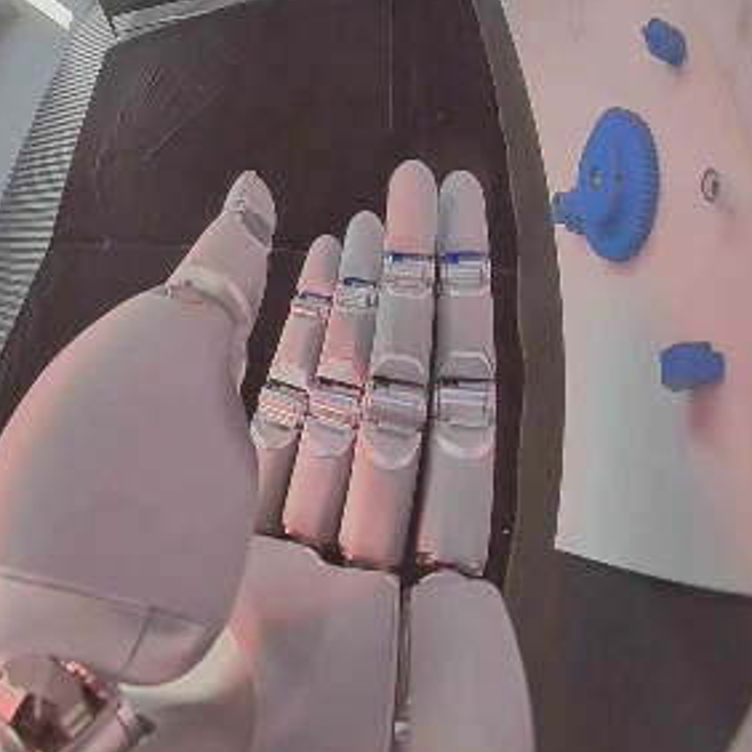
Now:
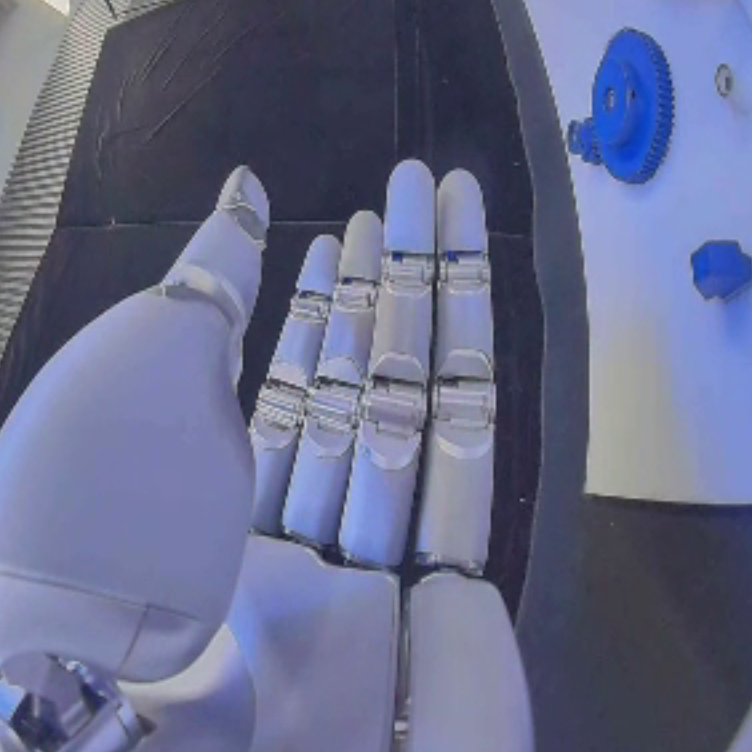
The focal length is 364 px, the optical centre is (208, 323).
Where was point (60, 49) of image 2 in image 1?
[61, 62]
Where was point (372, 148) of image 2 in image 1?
[366, 177]
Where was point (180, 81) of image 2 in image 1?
[178, 103]
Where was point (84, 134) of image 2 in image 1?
[82, 151]
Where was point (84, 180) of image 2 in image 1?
[80, 197]
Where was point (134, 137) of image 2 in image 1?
[132, 157]
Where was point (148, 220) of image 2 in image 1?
[143, 241]
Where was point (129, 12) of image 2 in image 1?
[130, 30]
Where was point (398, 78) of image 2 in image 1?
[393, 111]
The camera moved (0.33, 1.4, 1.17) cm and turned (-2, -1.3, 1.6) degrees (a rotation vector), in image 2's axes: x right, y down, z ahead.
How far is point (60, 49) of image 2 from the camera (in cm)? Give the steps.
Match in image 1: (61, 62)
Lens distortion: too large to triangulate
Depth ≈ 162.1 cm
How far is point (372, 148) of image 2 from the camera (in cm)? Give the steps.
Match in image 1: (366, 177)
Lens distortion: too large to triangulate
Depth ≈ 70.7 cm
